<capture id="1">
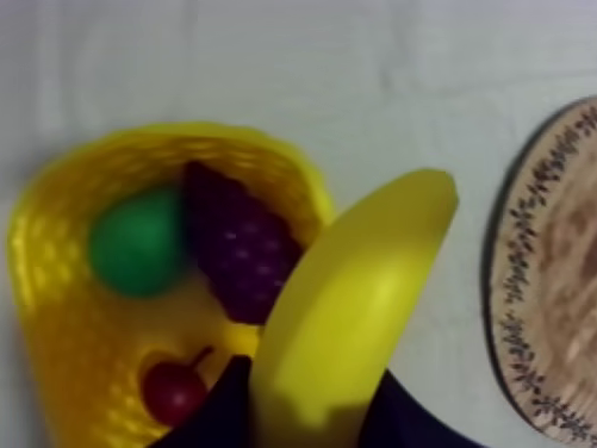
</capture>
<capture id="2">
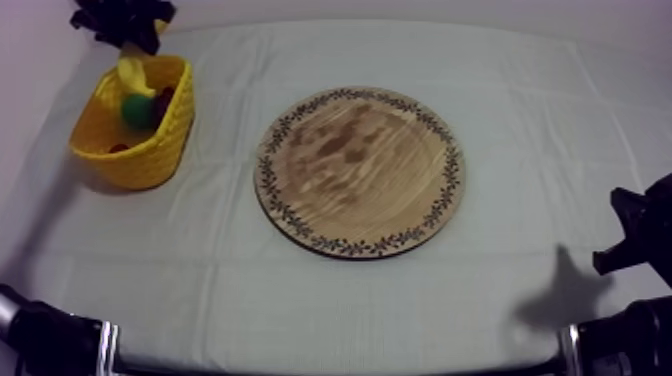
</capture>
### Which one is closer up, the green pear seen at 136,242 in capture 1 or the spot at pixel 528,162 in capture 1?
green pear seen at 136,242 in capture 1

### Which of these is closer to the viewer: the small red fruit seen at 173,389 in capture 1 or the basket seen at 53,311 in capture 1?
basket

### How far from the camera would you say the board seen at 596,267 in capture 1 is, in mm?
331

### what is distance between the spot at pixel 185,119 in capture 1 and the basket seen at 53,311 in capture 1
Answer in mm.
174

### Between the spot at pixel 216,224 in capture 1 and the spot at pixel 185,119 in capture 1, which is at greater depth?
spot at pixel 185,119 in capture 1

